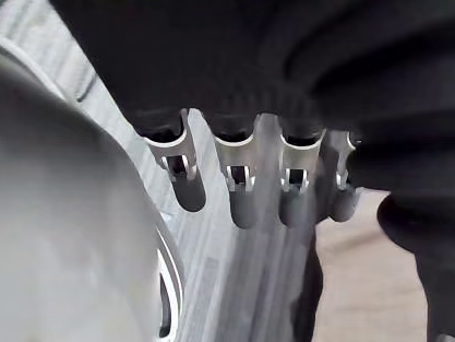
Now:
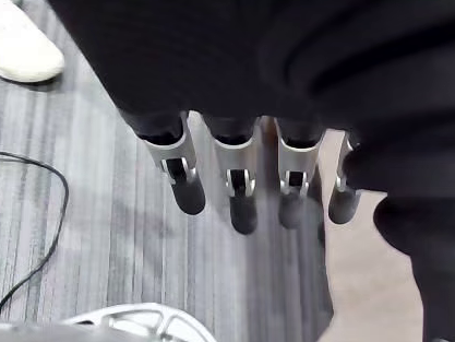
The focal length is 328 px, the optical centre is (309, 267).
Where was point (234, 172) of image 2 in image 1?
on the gripper
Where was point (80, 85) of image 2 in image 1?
out of view
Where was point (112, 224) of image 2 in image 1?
hidden
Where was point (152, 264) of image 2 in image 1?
hidden
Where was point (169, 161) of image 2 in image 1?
on the gripper
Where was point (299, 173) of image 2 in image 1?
on the gripper
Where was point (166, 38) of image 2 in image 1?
on the gripper
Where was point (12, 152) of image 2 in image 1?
out of view
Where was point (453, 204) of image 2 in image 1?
on the gripper
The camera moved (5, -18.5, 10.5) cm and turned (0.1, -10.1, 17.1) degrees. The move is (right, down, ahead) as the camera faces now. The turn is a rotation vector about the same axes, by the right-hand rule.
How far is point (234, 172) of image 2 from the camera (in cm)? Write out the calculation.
In image 1: it moves with the camera, so can't triangulate
Depth ≈ 16.2 cm
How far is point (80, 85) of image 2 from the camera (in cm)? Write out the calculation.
In image 1: out of view, so can't triangulate
Depth ≈ 61.0 cm
